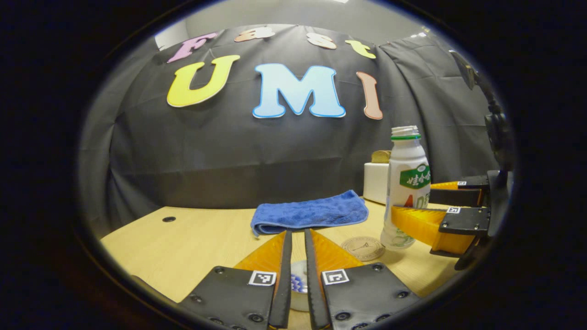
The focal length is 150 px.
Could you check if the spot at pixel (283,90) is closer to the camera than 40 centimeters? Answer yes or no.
no
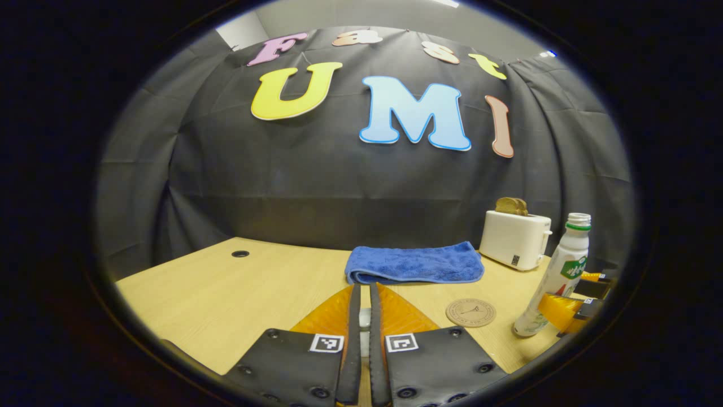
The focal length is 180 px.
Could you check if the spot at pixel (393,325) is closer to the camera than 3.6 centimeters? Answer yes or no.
no
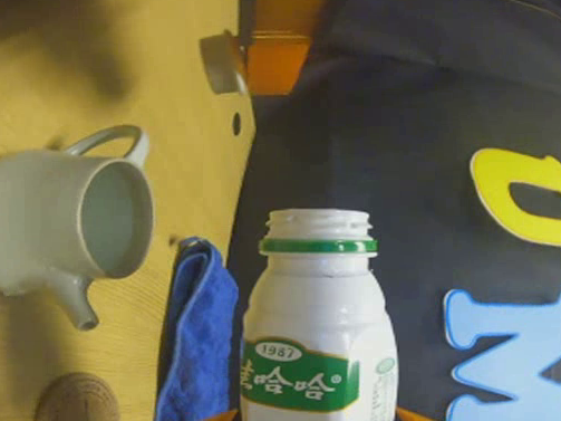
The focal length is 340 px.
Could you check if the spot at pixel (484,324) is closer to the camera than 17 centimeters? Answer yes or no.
no
